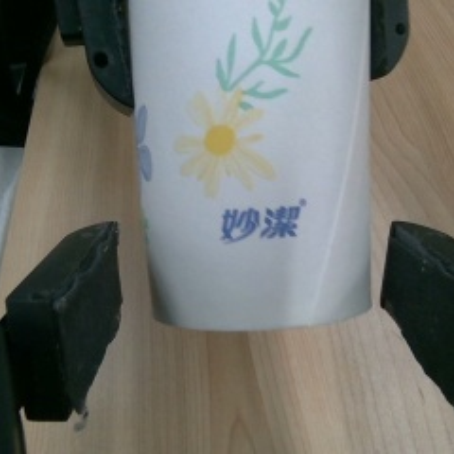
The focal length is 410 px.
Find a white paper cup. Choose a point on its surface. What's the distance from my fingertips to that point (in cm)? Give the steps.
Where the fingertips would meet: at (250, 258), depth ≈ 11.2 cm
White paper cup: at (250, 69), depth ≈ 8.3 cm
Ahead = object depth - fingertip depth = 8.3 - 11.2 = -2.9 cm
Right of the fingertips ≈ -0.2 cm
Down from the fingertips ≈ -4.0 cm
Straight-line distance = √(ahead² + right² + down²) = √((-2.9)² + (-0.2)² + (-4.0)²) = 4.9 cm
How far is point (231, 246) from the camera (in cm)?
9.0
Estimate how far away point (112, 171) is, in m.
0.268
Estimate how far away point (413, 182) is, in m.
0.234
